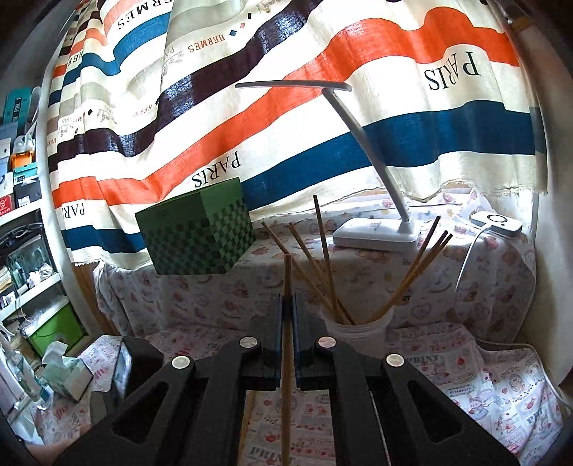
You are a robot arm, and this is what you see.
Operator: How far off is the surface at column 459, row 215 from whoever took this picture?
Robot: 29.3 cm.
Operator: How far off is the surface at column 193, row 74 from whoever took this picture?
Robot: 28.7 cm.
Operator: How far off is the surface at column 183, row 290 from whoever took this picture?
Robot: 40.8 cm.
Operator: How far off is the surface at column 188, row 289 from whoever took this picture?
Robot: 40.2 cm.
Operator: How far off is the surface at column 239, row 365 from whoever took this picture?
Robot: 6.3 cm.
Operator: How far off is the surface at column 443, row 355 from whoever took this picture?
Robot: 23.0 cm.
